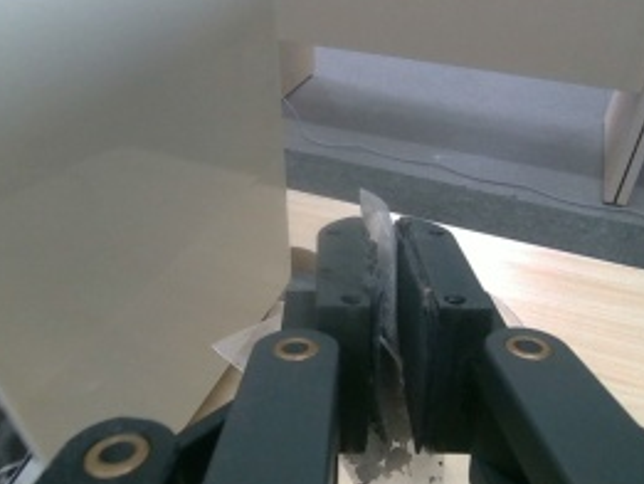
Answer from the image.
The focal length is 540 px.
| the surface at 415,100 or the surface at 442,174 in front | the surface at 442,174 |
| the surface at 132,55 camera distance | 0.14 m |
| the surface at 494,228 depth from viewpoint | 1.41 m |
| viewer distance to the surface at 593,30 | 1.24 m |
| sensor-to-surface at 191,300 distance | 0.21 m |
| d(the surface at 482,30, the surface at 494,228) | 0.51 m |
